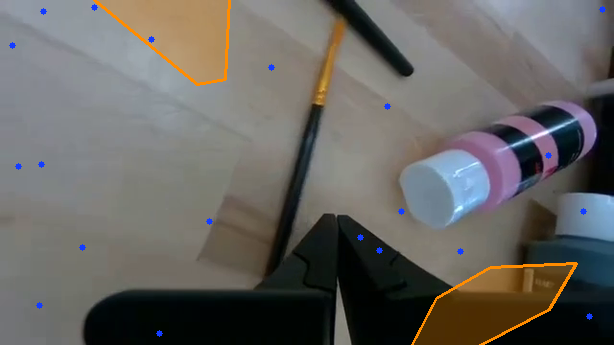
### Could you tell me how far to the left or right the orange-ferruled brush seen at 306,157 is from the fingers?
11 millimetres left.

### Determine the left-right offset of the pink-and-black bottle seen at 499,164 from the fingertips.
64 millimetres right.

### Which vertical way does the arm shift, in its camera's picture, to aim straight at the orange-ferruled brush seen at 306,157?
Up.

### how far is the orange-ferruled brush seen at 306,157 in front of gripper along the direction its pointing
15 millimetres.

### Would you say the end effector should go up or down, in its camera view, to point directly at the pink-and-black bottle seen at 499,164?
Up.

